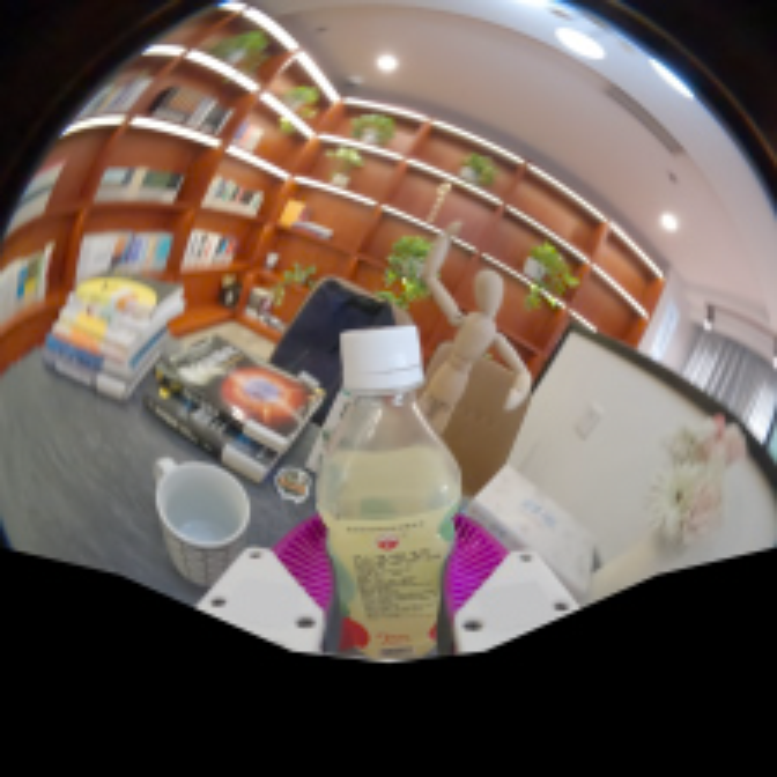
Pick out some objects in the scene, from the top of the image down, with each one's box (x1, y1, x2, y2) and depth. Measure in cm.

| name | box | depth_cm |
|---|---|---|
| wooden bookshelf | [0, 7, 663, 371] | 203.9 |
| green potted plant | [326, 146, 364, 187] | 183.4 |
| green potted plant | [458, 153, 496, 187] | 168.7 |
| wooden mannequin figure | [420, 222, 531, 434] | 29.5 |
| green potted plant | [378, 236, 430, 309] | 208.7 |
| green potted plant | [524, 239, 579, 309] | 185.2 |
| green potted plant | [271, 264, 316, 305] | 220.9 |
| black chair | [271, 278, 413, 423] | 95.9 |
| book | [156, 336, 323, 451] | 39.7 |
| book | [142, 385, 278, 482] | 32.6 |
| white mug | [153, 458, 250, 586] | 22.5 |
| white box | [468, 465, 597, 600] | 38.7 |

